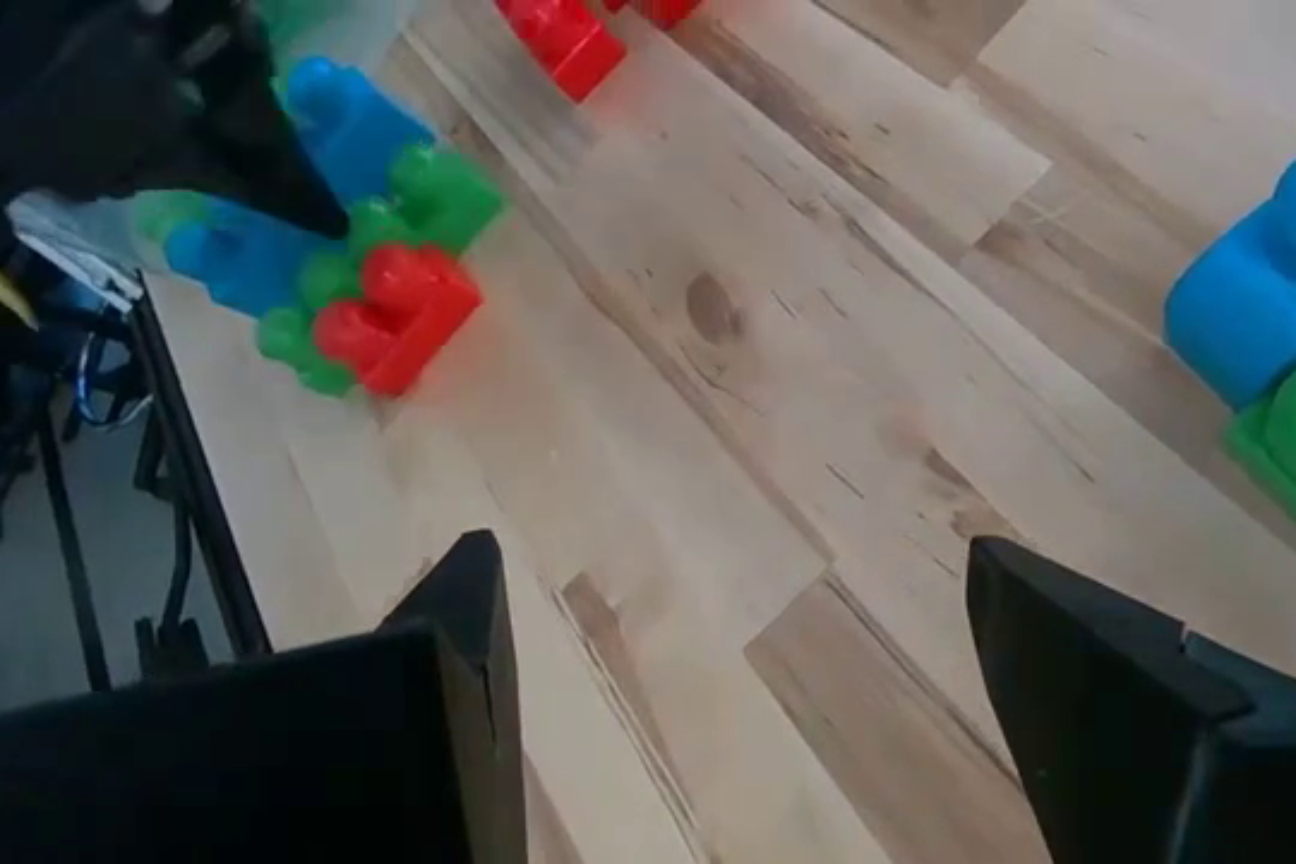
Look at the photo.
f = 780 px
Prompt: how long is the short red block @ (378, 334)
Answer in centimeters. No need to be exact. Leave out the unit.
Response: 6

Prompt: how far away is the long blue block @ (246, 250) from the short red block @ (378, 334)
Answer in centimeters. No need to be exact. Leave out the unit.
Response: 10

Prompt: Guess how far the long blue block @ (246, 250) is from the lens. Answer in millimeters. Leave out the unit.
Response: 361

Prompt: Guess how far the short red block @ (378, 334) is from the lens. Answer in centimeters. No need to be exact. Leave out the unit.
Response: 32

